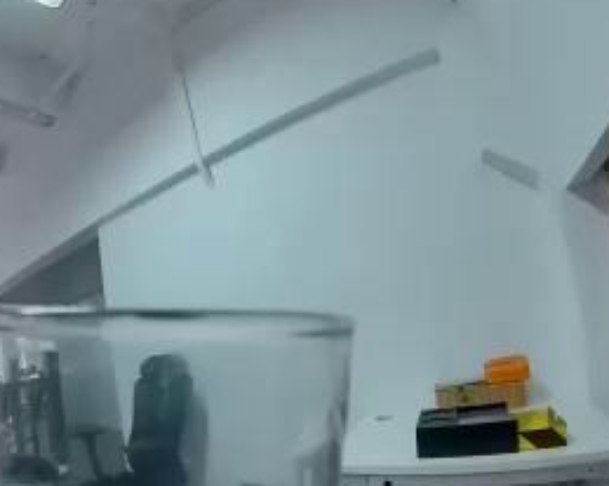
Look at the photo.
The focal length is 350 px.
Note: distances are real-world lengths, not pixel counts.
Straight-line distance, pixel (353, 34) to pixel (69, 193): 2.24 m.
From the viewpoint of this photo, pixel (102, 69) is 2.39 m away.
The distance from the camera to pixel (389, 24) is 1.61 m.
The camera depth at pixel (445, 85) is 1.54 m.
